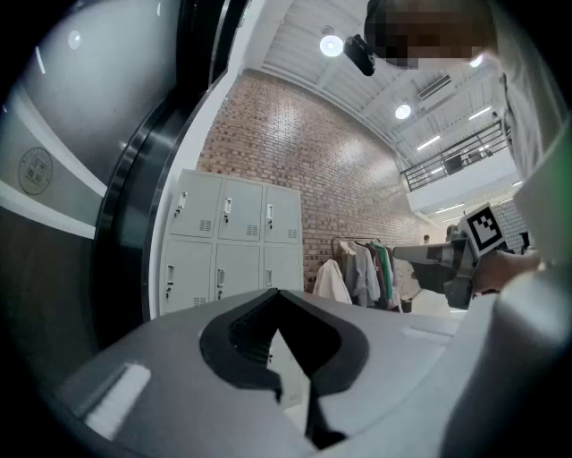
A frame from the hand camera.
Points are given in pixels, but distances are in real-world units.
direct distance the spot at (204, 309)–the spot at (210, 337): 0.03m.
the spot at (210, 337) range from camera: 0.05m.
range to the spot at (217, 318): 0.06m.
